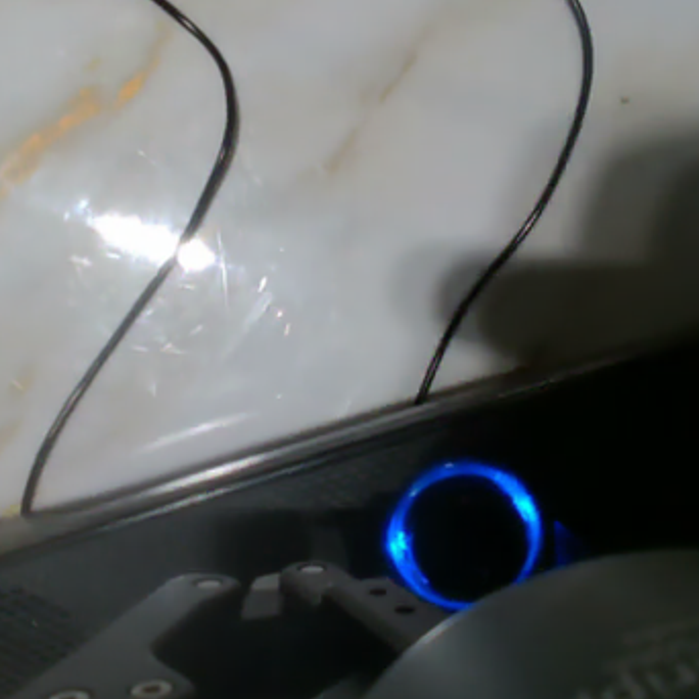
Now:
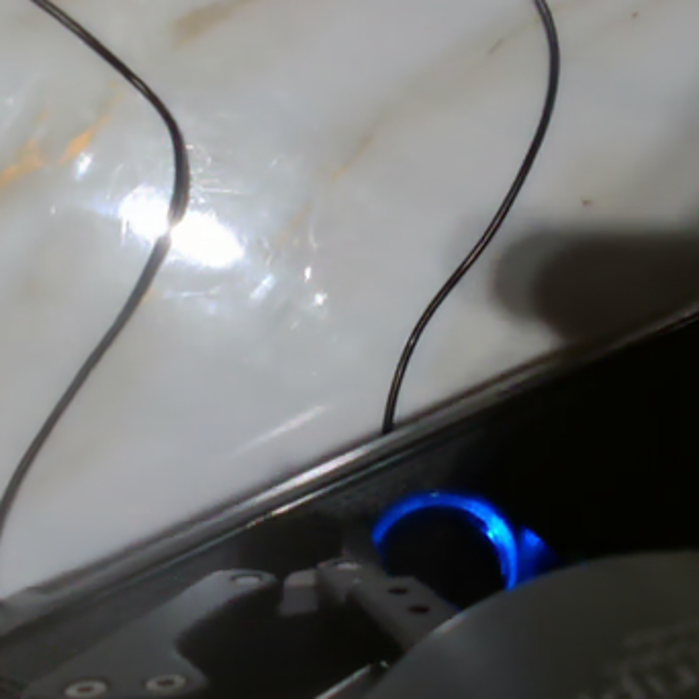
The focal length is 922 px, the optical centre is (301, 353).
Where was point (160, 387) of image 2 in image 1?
[225, 325]
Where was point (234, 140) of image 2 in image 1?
[279, 78]
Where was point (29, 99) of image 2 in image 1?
[78, 54]
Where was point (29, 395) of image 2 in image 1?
[97, 344]
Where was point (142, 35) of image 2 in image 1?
out of view
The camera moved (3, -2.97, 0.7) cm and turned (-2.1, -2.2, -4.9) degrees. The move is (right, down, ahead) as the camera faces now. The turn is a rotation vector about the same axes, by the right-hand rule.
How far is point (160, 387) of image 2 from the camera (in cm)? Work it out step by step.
In image 1: (225, 325)
Lens distortion: small
Corrected for the turn = (225, 325) rotated by (2.1, 2.2, 4.9) degrees = (265, 286)
Parallax in x = 265 − 160 = 105 px
Pixels from centre = 265 − 301 = -36 px
Depth = (focal length × move right − pixels from centre × move ahead) ÷ parallax = (922 × 3 − (-36) × 0.7) ÷ 105 = (2766 − (-25.2)) ÷ 105 = 2791.2 ÷ 105 = 26.6 cm
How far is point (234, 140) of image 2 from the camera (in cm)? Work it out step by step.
In image 1: (279, 78)
Lens distortion: small
Corrected for the turn = (279, 78) rotated by (2.1, 2.2, 4.9) degrees = (340, 41)
Parallax in x = 340 − 234 = 106 px
Pixels from centre = 340 − 301 = 39 px
Depth = (focal length × move right − pixels from centre × move ahead) ÷ parallax = (922 × 3 − 39 × 0.7) ÷ 106 = (2766 − 27.3) ÷ 106 = 2738.7 ÷ 106 = 25.8 cm
